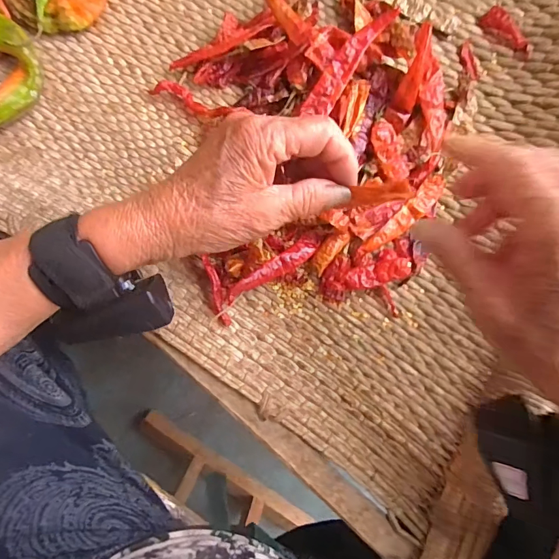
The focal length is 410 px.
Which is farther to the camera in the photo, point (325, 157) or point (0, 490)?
point (0, 490)

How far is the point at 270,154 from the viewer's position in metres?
0.211

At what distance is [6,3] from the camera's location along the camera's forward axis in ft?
1.008

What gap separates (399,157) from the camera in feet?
1.102

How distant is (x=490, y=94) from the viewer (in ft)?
1.219

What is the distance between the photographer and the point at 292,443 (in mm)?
311

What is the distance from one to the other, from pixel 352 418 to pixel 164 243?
198 mm

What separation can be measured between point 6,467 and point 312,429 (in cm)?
21.7

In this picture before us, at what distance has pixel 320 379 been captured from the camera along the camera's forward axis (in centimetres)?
32.0

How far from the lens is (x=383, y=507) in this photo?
302 mm

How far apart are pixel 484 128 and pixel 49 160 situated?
0.366m

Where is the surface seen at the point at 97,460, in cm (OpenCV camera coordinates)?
(-15.0, 14.9, 32.8)

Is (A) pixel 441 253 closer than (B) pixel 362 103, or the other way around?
(A) pixel 441 253

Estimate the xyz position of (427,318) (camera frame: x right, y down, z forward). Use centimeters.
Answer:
(11.4, 3.0, 33.7)

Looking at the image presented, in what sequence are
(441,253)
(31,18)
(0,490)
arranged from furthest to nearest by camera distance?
1. (31,18)
2. (0,490)
3. (441,253)

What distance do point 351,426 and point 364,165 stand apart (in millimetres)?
203

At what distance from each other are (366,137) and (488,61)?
14.3 cm

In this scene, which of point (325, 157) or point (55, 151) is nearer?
point (325, 157)

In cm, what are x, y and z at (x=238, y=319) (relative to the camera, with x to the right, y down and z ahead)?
(-3.3, 3.0, 31.7)

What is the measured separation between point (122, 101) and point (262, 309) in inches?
8.43

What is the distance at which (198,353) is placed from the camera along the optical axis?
0.303 m

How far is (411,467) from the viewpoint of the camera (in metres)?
0.309

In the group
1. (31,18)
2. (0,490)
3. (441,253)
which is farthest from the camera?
(31,18)
